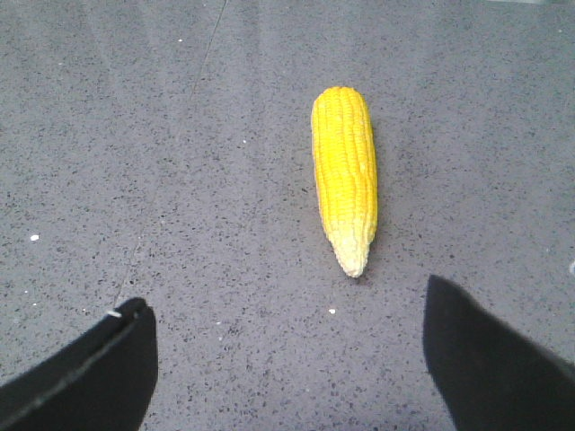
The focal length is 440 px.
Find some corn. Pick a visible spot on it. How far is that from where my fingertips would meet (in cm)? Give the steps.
Where the fingertips would meet: at (296, 326), depth ≈ 11.7 cm
Corn: at (344, 152), depth ≈ 33.6 cm
Forward = object depth - fingertip depth = 33.6 - 11.7 = 21.9 cm
Right of the fingertips ≈ 4.3 cm
Down from the fingertips ≈ -7.2 cm
Total distance = √(forward² + right² + down²) = √(21.9² + 4.3² + (-7.2)²) = 23.5 cm
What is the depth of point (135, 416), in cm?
10.1
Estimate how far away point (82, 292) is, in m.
0.308
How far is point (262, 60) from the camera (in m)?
0.496
